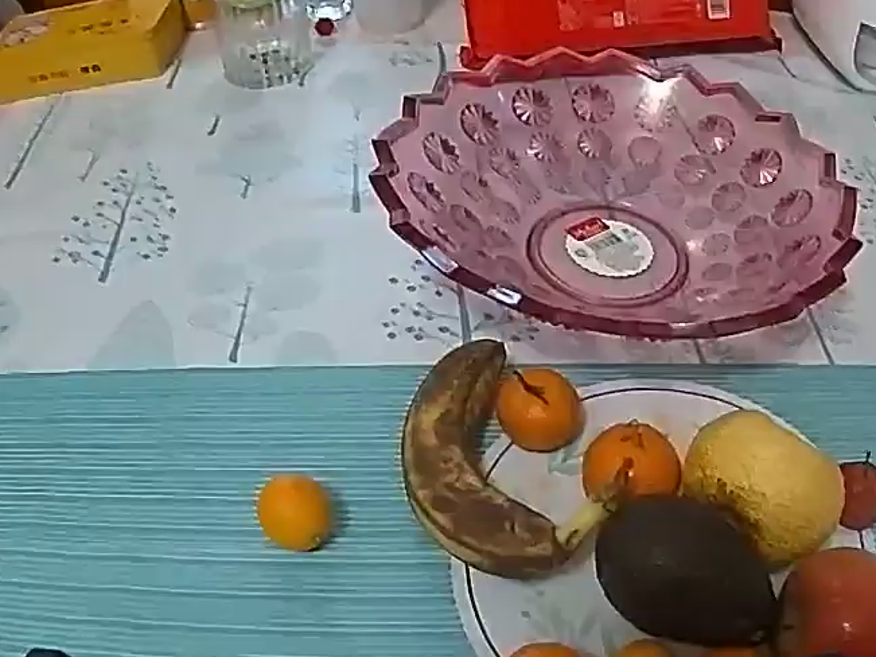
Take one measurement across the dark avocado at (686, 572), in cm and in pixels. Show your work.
Physical size ≈ 5.6 cm
Edges: (674, 640), (700, 501)
Apparent size = √((700 − 674)² + (640 − 501)²) = 141 px
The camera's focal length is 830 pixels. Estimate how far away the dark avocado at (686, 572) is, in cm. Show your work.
Distance from the camera = focal length × physical size ÷ apparent size = 830 × 5.6 ÷ 141 = 33.0 cm
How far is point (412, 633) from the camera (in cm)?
34.4
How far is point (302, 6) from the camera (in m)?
0.60
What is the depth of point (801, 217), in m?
0.44
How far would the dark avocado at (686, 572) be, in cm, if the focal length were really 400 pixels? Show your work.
Distance from the camera = focal length × physical size ÷ apparent size = 400 × 5.6 ÷ 141 = 15.9 cm
